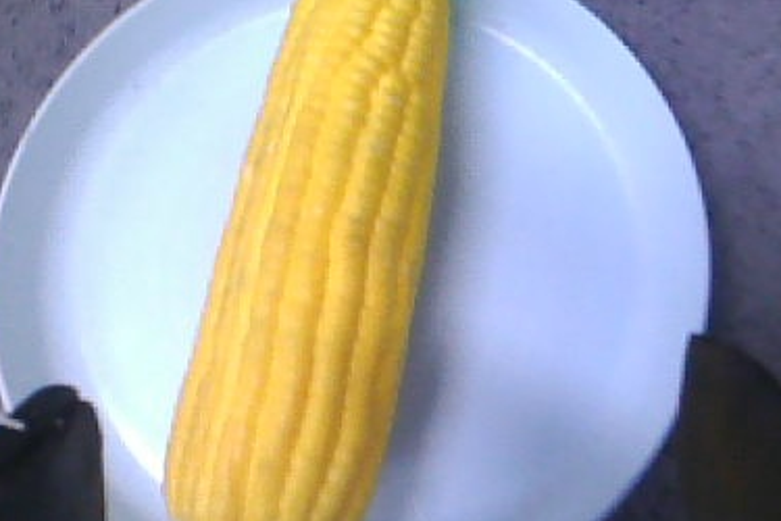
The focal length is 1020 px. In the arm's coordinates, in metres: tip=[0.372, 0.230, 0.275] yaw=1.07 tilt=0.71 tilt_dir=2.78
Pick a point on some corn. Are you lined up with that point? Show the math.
Corn: at (290, 388)
Where the gripper would land if lowered vertically: (471, 500)
Error right in the picture ≈ -0.035 m
Error up in the picture ≈ 0.023 m
Picture right, in the arm's axes = (cos(yaw), sin(yaw)) = (cos(1.07), sin(1.07)) = (0.480, 0.877)
Picture up, in the arm's axes = (-sin(yaw), cos(yaw)) = (-0.877, 0.480)
Move = error right × picture right + error up × picture up = -0.035 × (0.480, 0.877) + 0.023 × (-0.877, 0.480) = (-0.037, -0.020) m
Target = tip + move = (0.372, 0.230) + (-0.037, -0.020) = (0.335, 0.210) m
Length of the move = √((-0.037)² + (-0.020)²) = 0.042 m
Lined up (within 0.02 m)? 0.042 ≥ 0.02, so no
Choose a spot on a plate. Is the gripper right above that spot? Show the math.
Plate: at (563, 299)
Where the gripper would land if lowered vertically: (471, 500)
Error right in the picture ≈ 0.026 m
Error up in the picture ≈ 0.050 m
Picture right, in the arm's axes = (cos(yaw), sin(yaw)) = (cos(1.07), sin(1.07)) = (0.480, 0.877)
Picture up, in the arm's axes = (-sin(yaw), cos(yaw)) = (-0.877, 0.480)
Move = error right × picture right + error up × picture up = 0.026 × (0.480, 0.877) + 0.050 × (-0.877, 0.480) = (-0.031, 0.047) m
Target = tip + move = (0.372, 0.230) + (-0.031, 0.047) = (0.341, 0.277) m
Length of the move = √((-0.031)² + 0.047²) = 0.056 m
Lined up (within 0.02 m)? 0.056 ≥ 0.02, so no
